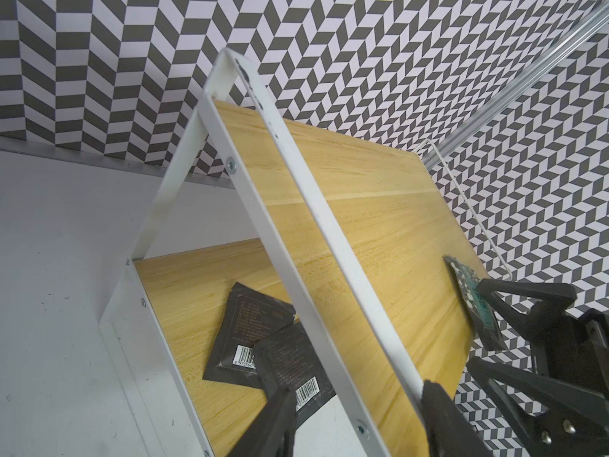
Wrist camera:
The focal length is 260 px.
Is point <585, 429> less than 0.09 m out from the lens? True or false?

False.

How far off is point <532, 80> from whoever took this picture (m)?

0.589 m.

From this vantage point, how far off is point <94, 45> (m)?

0.344 m.

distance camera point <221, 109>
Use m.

0.141 m.

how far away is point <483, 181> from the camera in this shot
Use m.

0.682 m.

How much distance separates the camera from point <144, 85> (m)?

0.394 m.

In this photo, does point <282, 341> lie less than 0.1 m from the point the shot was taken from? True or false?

False.

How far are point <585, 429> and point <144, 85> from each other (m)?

0.559 m.

